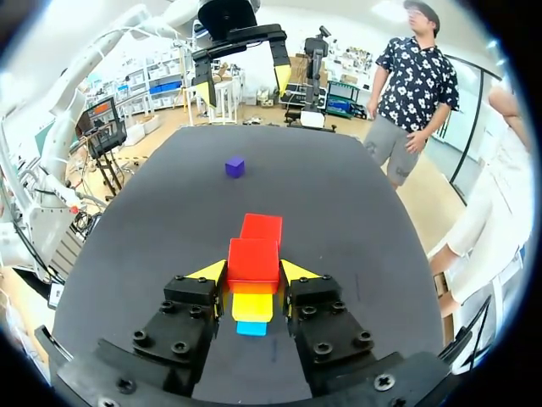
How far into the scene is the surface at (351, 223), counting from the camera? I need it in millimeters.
288 mm.
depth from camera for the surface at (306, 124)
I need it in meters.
2.161 m.
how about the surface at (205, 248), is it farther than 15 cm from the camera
Yes.
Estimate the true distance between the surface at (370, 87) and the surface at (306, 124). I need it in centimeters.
256.0 cm.
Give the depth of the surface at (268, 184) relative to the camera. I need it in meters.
0.363 m.
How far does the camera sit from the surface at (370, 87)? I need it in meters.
2.922 m.
